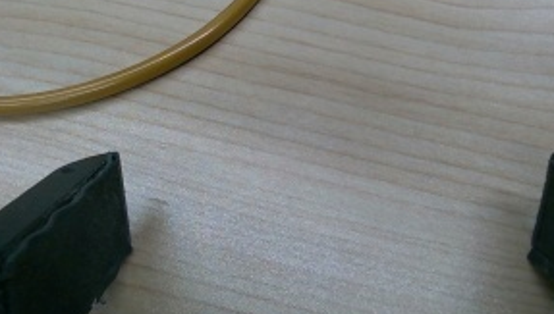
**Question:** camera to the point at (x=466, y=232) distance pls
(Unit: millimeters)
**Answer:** 89 millimeters

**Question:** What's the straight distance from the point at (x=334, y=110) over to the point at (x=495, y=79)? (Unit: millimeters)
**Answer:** 43 millimeters

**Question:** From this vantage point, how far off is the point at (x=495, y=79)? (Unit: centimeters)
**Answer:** 10.5 centimeters

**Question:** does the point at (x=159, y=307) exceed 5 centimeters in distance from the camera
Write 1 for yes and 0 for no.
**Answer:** 1

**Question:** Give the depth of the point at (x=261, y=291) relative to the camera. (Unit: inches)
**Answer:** 3.4 inches

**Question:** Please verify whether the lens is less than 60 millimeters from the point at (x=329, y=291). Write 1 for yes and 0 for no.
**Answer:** 0

